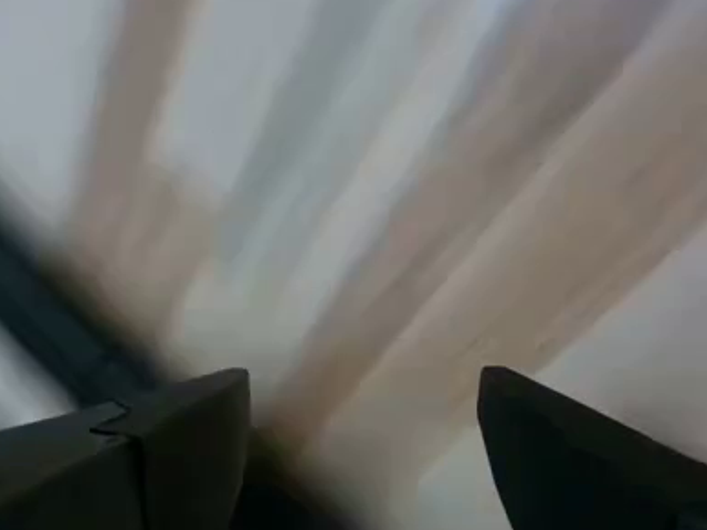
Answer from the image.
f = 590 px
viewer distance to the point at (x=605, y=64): 17 centimetres
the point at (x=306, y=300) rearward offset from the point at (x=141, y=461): 19 centimetres
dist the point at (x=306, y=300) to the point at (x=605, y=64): 14 centimetres
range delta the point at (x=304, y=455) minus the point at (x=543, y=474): 21 centimetres
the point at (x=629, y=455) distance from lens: 7 centimetres
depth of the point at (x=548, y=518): 8 centimetres
